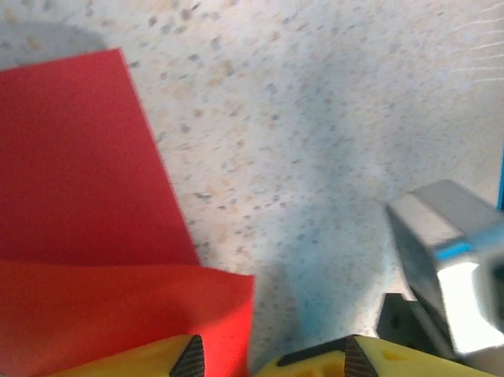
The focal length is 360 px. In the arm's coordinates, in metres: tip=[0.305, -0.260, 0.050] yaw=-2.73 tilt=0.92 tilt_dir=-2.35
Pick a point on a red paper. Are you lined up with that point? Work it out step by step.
Red paper: at (72, 189)
Going straight down, the gripper lands at: (225, 331)
Gap right in the image ≈ -0.030 m
Gap up in the image ≈ 0.043 m
Image right, in the arm's axes = (cos(yaw), sin(yaw)) = (cos(-2.73), sin(-2.73)) = (-0.916, -0.400)
Image up, in the arm's axes = (-sin(yaw), cos(yaw)) = (0.400, -0.916)
Move = gap right · image right + gap up · image up = -0.030 · (-0.916, -0.400) + 0.043 · (0.400, -0.916) = (0.045, -0.027) m
New position = tip + move = (0.305, -0.260) + (0.045, -0.027) = (0.350, -0.287) m
Distance to move = √(0.045² + (-0.027)²) = 0.052 m
Lined up (within 0.02 m)? 0.052 ≥ 0.02, so no
